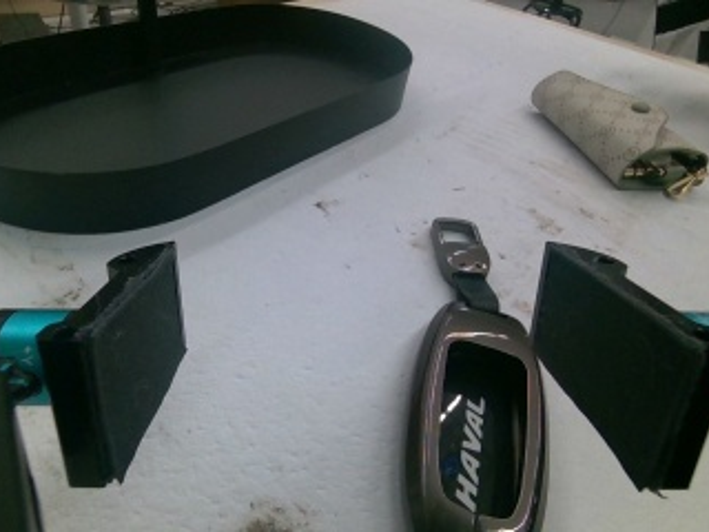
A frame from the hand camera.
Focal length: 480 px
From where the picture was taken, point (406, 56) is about 338 millimeters away.
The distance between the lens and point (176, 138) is 257 millimeters.
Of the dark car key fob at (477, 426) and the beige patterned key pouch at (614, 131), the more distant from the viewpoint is the beige patterned key pouch.
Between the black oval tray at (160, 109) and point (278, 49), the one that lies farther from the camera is point (278, 49).
